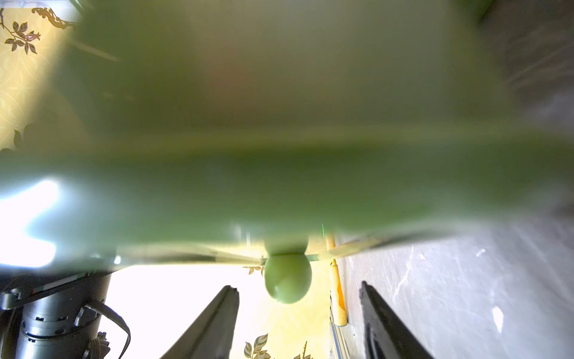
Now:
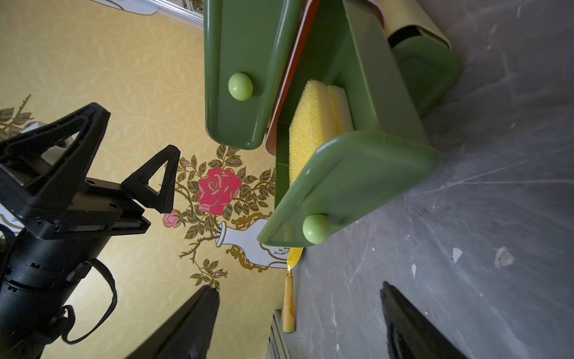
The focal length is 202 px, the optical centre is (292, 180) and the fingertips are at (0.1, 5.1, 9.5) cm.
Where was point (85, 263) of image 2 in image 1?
[85, 307]
